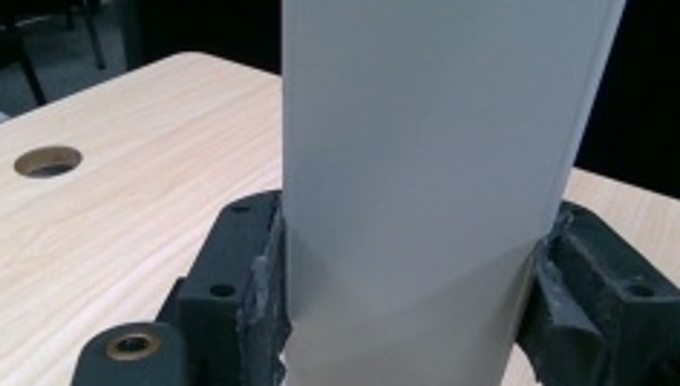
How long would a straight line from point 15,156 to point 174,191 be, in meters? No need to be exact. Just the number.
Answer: 0.14
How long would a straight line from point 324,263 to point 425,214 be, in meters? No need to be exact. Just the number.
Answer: 0.02
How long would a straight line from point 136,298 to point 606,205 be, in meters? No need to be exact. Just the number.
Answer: 0.34
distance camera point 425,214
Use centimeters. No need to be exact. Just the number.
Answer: 9
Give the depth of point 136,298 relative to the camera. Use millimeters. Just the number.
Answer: 365
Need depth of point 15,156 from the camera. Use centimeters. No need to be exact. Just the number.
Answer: 49
